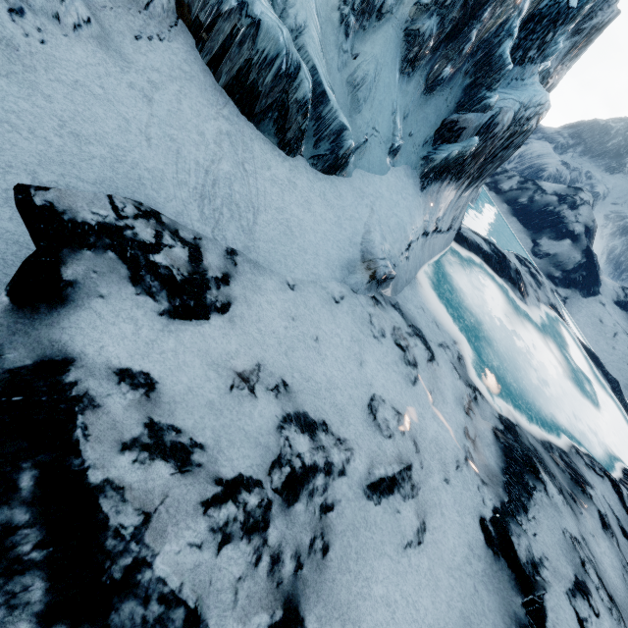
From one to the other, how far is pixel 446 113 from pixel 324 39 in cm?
533

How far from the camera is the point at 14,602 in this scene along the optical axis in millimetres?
2402

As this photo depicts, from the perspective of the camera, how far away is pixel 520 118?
458 inches

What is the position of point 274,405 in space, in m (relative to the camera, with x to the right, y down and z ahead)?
(-0.59, 1.36, 4.66)

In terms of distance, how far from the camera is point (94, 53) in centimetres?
453

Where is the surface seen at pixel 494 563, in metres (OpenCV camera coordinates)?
(3.49, 4.84, 6.09)

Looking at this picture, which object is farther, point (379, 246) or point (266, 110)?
point (379, 246)

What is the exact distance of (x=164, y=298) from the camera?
170 inches

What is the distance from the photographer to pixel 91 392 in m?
3.30

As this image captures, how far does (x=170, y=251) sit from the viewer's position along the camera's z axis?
4594mm

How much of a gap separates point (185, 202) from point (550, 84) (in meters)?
26.8

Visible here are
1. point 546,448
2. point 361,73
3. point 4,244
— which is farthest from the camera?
point 546,448

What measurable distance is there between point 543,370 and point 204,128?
18910mm

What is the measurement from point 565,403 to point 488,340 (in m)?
6.95

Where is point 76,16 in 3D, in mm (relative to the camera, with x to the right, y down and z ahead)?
(-3271, -4094, 4316)

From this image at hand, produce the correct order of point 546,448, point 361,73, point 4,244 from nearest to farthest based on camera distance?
point 4,244, point 361,73, point 546,448

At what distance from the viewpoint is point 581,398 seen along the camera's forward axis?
60.0ft

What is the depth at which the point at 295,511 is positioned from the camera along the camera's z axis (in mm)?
4074

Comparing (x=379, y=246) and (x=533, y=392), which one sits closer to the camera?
(x=379, y=246)

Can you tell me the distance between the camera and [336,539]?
438cm

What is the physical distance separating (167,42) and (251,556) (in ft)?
25.1

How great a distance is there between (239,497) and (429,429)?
487 centimetres
